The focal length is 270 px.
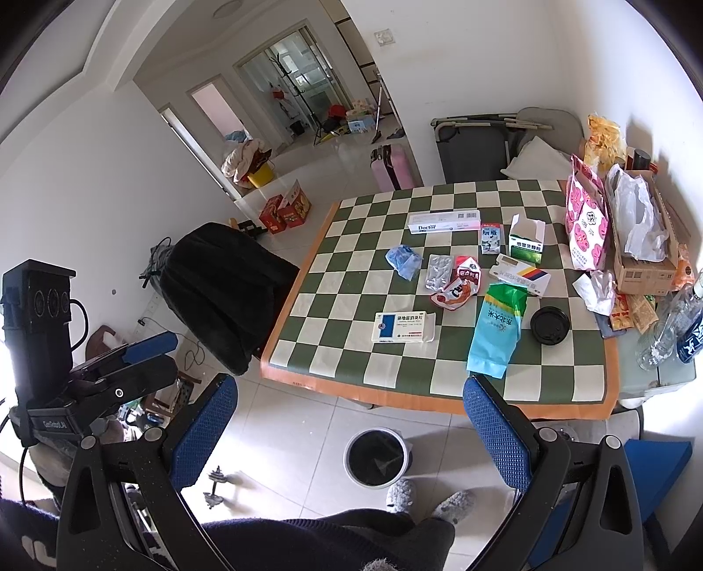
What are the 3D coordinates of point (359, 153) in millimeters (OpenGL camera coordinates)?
(126, 1816, -3047)

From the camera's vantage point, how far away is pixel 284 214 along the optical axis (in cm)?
244.8

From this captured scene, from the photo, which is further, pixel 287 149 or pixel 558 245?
pixel 287 149

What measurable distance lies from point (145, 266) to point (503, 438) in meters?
2.59

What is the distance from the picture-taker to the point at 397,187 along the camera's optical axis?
1.76m

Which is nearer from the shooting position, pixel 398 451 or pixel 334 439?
pixel 398 451

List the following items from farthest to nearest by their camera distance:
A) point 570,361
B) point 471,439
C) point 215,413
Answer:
point 471,439 → point 570,361 → point 215,413

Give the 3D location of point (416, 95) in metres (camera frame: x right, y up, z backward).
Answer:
(0.364, 1.103, -1.134)

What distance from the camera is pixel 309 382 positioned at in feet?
2.20

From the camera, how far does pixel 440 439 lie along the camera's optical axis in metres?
1.06

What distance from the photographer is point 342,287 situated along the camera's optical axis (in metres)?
0.79

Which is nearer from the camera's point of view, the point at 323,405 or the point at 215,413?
the point at 215,413

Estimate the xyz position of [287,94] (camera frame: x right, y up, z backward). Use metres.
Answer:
(-1.224, 4.037, -4.142)

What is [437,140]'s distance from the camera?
127.4 cm

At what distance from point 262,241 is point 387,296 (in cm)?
232.5

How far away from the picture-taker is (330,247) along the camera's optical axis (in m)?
0.92

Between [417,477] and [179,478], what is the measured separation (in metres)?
1.25

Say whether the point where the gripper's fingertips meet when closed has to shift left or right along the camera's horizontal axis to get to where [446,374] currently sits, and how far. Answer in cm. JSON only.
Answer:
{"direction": "right", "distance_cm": 20.1}

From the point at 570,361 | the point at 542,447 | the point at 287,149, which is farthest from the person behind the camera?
the point at 287,149

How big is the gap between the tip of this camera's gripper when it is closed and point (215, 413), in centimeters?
6.7

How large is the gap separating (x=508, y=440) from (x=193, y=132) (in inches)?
176.37

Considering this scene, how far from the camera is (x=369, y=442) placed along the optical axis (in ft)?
3.34

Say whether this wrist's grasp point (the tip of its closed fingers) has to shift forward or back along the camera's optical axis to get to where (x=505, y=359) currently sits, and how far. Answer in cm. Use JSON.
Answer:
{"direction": "forward", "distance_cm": 32.0}

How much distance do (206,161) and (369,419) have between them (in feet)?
13.06

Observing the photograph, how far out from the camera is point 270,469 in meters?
1.29

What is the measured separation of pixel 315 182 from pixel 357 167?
0.55 metres

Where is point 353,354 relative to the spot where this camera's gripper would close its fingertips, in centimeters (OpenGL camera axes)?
(0.8, -9.8, -51.7)
